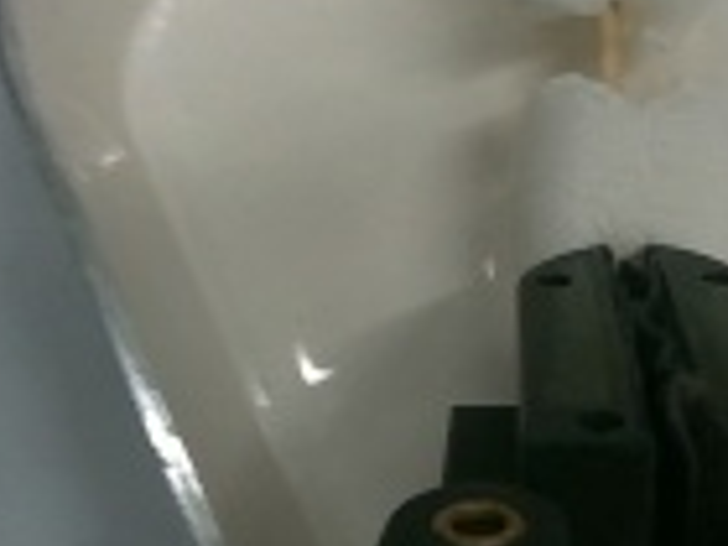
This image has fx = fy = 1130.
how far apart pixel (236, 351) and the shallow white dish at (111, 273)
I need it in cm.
2 centimetres
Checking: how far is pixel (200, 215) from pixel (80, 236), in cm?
2 centimetres
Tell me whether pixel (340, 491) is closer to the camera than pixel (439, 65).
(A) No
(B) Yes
(B) Yes
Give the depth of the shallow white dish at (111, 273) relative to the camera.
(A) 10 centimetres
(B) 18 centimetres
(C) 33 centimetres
(A) 10 centimetres
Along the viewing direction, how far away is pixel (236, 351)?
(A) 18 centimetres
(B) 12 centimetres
(B) 12 centimetres
